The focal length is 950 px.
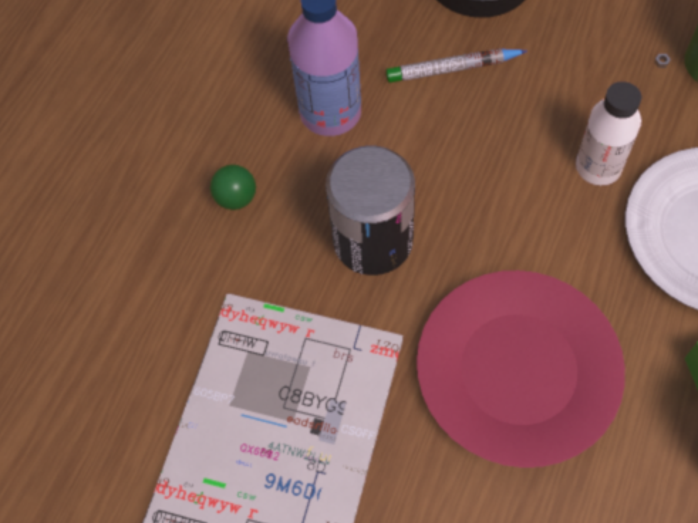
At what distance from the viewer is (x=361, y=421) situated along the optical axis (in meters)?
0.794

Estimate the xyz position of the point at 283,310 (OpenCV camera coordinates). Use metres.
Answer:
(-0.058, 0.043, 0.841)

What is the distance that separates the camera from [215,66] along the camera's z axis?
974 mm

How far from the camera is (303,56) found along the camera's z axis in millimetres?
829

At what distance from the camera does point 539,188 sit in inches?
35.17

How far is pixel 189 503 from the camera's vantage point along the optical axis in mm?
771

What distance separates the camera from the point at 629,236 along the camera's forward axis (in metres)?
0.849

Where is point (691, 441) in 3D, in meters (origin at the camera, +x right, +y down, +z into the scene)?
(0.285, 0.149, 0.782)

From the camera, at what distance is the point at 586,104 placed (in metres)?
0.933

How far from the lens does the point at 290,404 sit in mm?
803

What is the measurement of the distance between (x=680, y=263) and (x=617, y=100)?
0.540 ft

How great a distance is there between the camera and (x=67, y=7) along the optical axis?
1.016 meters

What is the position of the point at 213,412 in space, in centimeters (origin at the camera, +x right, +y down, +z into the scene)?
(-11.3, 12.7, 80.3)

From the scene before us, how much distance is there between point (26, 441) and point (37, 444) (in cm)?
1.0
